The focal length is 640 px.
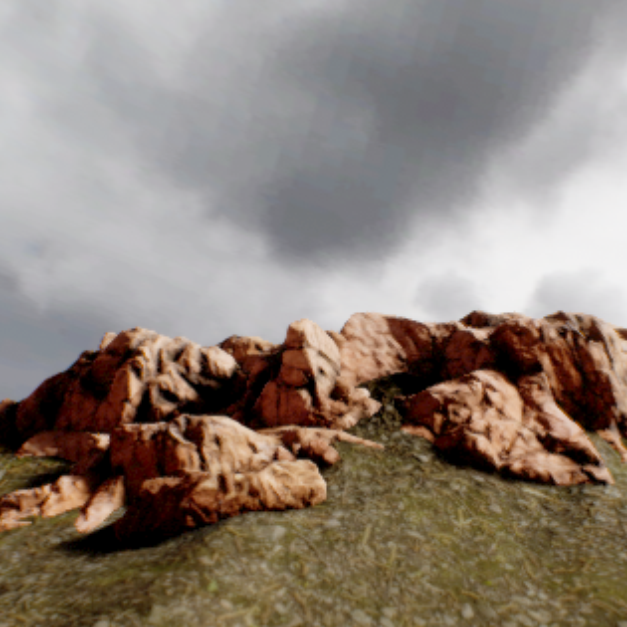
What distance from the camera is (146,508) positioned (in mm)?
34339

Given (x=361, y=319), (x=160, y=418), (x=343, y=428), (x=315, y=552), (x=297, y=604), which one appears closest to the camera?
(x=297, y=604)

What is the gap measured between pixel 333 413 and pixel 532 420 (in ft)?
50.5

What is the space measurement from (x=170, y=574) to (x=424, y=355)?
35080 millimetres

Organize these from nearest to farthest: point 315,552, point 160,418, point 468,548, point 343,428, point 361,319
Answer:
point 315,552
point 468,548
point 343,428
point 160,418
point 361,319

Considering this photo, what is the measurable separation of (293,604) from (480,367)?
30778 millimetres

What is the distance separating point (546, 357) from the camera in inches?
2011

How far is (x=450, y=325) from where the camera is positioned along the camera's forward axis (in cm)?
5880

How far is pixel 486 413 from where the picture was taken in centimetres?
4647

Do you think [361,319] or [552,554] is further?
[361,319]

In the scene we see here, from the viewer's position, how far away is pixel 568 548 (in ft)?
109

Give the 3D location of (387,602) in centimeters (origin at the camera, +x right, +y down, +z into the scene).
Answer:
(333, 1307, 2738)

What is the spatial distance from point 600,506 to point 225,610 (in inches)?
1003

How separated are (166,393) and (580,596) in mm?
37470

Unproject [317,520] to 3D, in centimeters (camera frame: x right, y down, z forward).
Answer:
(29, 1137, 3386)

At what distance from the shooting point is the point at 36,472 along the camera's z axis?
47846 mm

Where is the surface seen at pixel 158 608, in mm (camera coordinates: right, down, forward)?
(-5989, 11647, 24852)

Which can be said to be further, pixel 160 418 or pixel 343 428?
pixel 160 418

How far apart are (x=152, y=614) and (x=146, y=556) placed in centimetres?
622

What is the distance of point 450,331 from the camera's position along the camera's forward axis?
58.2m

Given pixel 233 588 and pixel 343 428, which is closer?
pixel 233 588

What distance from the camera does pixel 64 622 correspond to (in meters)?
24.6

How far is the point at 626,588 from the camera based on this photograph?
29.1m
